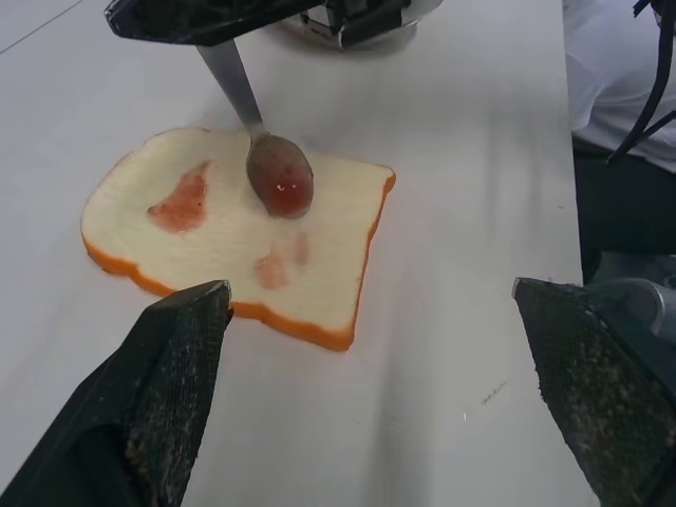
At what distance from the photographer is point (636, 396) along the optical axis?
2.42 inches

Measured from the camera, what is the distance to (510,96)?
1.013 feet

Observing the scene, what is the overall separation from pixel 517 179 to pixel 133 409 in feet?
0.824

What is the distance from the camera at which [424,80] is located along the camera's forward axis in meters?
0.309

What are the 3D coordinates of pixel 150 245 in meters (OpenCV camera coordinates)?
(-0.087, -0.005, 0.193)

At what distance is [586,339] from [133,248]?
181mm

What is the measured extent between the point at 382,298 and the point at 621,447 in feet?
0.440

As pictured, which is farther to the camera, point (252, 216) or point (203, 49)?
point (252, 216)

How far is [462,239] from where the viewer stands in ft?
0.729

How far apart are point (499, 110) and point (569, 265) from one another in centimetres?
13.4

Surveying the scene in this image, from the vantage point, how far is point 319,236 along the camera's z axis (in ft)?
0.659

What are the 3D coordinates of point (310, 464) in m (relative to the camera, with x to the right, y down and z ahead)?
(-0.010, 0.076, 0.152)

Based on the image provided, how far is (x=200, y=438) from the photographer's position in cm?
7.8

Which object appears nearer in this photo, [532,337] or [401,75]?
[532,337]

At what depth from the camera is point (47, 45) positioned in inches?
11.49

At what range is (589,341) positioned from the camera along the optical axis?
0.072m

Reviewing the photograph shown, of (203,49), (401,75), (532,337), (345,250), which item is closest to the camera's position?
(532,337)

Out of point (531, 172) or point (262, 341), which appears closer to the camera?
point (262, 341)

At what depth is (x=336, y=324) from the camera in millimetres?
174

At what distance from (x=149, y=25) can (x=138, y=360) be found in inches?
4.27

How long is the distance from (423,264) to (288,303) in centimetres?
7.2

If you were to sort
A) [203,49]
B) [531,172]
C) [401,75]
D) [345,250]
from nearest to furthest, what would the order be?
[203,49], [345,250], [531,172], [401,75]

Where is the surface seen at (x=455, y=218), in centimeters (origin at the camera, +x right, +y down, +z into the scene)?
(6.5, -2.2, 23.1)
